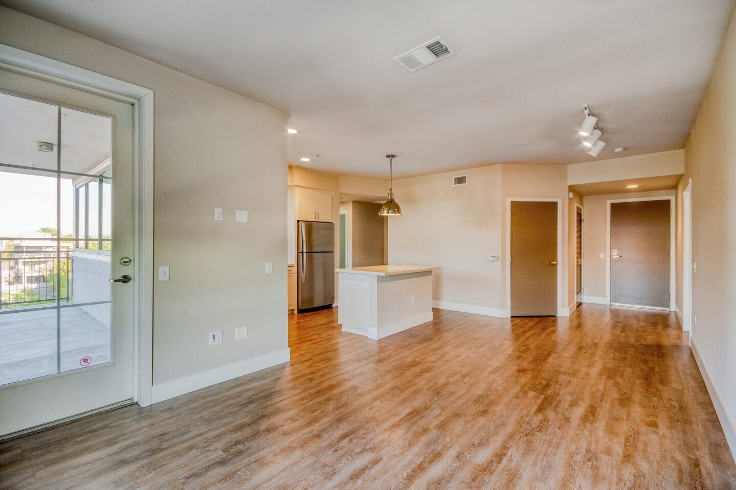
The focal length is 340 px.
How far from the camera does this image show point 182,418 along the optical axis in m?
2.41

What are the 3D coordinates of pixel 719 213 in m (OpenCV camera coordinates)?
(2.59, -0.23, 2.51)

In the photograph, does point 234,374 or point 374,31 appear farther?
point 234,374

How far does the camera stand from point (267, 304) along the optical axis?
11.1 ft

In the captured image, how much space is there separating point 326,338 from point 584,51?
3902 mm

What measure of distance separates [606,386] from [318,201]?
5010 millimetres

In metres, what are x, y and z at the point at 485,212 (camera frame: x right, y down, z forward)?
(2.04, -0.56, 5.91)

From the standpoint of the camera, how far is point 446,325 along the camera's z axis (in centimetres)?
514

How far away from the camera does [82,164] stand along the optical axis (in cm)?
241

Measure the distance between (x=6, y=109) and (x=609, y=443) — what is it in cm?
428

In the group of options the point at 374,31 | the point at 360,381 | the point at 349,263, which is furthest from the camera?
the point at 349,263

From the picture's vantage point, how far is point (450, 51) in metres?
2.39

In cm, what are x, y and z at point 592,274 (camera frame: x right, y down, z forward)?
(462, 62, 701)

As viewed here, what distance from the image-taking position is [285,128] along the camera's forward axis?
3525 mm

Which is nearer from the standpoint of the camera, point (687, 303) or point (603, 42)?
point (603, 42)

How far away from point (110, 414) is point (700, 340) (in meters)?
5.21

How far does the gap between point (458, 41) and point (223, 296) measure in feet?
8.96

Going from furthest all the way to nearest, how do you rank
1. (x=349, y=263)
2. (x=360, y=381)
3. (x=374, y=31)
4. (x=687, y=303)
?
(x=349, y=263)
(x=687, y=303)
(x=360, y=381)
(x=374, y=31)

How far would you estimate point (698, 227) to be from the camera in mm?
3396

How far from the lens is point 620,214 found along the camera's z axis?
670 centimetres

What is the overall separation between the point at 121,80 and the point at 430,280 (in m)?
4.42

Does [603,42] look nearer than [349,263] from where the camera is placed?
Yes

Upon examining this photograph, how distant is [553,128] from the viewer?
396 cm
